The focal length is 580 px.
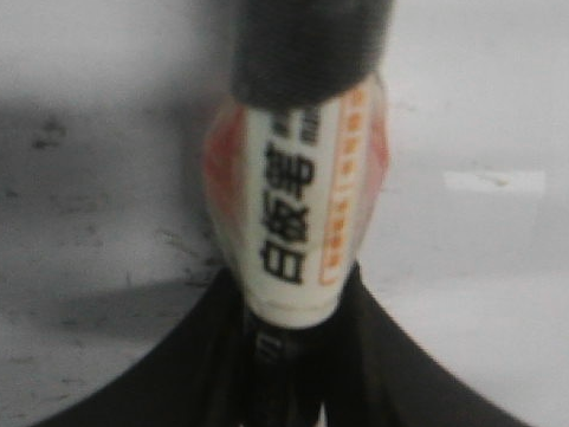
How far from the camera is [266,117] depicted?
0.078m

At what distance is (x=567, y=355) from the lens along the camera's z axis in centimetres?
14.8

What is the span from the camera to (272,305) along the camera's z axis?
0.314 feet

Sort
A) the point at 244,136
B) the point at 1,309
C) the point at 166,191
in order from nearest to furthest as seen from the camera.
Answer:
the point at 244,136 → the point at 166,191 → the point at 1,309

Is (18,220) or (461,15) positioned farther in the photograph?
(18,220)

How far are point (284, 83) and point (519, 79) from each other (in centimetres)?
4.4

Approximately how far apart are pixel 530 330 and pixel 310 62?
0.100 meters

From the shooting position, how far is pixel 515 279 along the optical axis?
0.424ft

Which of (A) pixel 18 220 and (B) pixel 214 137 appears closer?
(B) pixel 214 137

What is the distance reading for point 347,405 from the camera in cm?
9.0

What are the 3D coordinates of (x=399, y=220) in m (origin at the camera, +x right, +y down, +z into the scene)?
(0.023, 0.001, 0.116)

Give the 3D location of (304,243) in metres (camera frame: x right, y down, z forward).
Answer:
(0.003, 0.004, 0.088)

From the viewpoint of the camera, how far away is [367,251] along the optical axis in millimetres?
122

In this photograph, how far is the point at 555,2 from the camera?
0.087m

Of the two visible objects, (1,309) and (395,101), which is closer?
(395,101)

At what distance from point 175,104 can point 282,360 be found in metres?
0.047

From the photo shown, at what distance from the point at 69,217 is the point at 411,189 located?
0.066 meters

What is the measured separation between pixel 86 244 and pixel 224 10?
57mm

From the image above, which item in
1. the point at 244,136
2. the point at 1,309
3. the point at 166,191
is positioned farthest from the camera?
the point at 1,309

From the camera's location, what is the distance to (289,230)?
0.285 feet

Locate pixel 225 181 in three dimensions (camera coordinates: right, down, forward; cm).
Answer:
(-0.9, -0.5, 9.1)

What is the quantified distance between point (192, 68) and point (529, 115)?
2.29 inches

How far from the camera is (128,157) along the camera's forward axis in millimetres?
103
